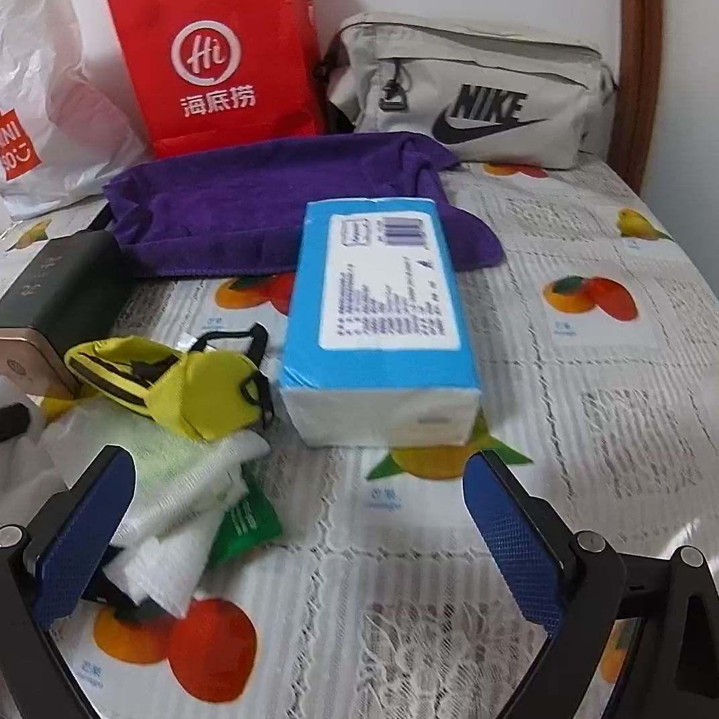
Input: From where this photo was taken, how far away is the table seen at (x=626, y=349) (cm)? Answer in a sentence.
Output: From where the picture was taken, the table seen at (x=626, y=349) is about 21.9 cm away.
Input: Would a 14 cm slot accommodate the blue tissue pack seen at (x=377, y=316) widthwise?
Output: yes
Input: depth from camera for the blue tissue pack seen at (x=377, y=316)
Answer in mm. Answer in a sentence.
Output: Seen from the camera, the blue tissue pack seen at (x=377, y=316) lies at a depth of 193 mm.
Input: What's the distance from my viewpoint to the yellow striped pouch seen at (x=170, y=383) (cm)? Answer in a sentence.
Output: Measured from the camera, the yellow striped pouch seen at (x=170, y=383) is 16.1 cm away.
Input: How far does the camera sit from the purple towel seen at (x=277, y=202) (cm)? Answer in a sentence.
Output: The purple towel seen at (x=277, y=202) has a depth from the camera of 39.9 cm.
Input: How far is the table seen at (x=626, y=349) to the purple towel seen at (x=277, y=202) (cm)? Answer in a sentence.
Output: The purple towel seen at (x=277, y=202) lies at a distance from the table seen at (x=626, y=349) of about 33.8 cm.
